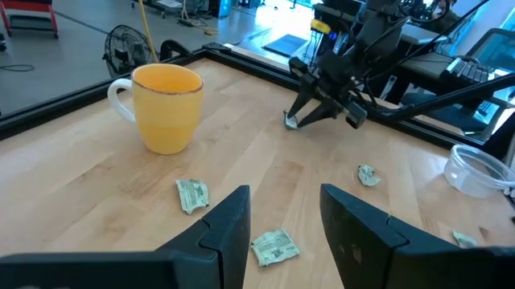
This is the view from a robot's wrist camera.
Q1. For a two-finger grasp, how wide is the cup?
1. 0.104 m 2. 0.169 m
A1. 1

